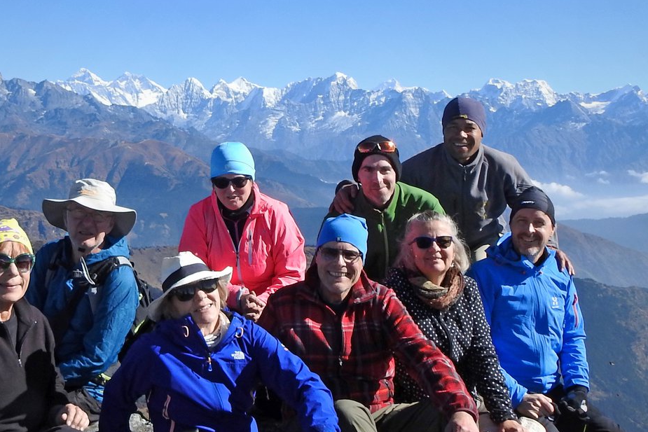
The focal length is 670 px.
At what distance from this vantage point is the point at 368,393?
5.76 m

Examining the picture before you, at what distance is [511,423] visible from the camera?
5.78 meters

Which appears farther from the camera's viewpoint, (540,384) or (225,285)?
(540,384)

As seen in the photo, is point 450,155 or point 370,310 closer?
point 370,310

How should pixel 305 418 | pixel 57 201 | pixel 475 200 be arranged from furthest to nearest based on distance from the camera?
pixel 475 200 → pixel 57 201 → pixel 305 418

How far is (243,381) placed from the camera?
17.4 ft

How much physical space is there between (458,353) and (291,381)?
174 centimetres

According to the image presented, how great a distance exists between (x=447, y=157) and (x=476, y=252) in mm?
1408

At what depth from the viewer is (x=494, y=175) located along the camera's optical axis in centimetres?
947

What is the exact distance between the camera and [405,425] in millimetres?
5431

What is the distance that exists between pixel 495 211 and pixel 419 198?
198cm

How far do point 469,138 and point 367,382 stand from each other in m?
4.40

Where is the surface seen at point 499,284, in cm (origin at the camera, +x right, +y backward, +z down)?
(183, -731, 75)

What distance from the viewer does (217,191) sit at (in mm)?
7620

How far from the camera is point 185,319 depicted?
5203mm

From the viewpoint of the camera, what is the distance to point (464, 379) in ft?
20.1

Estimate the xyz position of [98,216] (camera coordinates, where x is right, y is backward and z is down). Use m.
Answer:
(-2.39, -6.89, 0.00)

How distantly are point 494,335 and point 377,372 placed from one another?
1.96 meters

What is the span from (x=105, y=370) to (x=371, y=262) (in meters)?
3.46

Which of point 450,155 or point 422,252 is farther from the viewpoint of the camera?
point 450,155

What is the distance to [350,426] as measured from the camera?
16.7 ft

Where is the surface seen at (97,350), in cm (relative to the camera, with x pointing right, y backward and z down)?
(-232, -657, 138)

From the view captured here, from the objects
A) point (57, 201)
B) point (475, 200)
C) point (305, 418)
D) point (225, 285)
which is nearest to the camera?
point (305, 418)
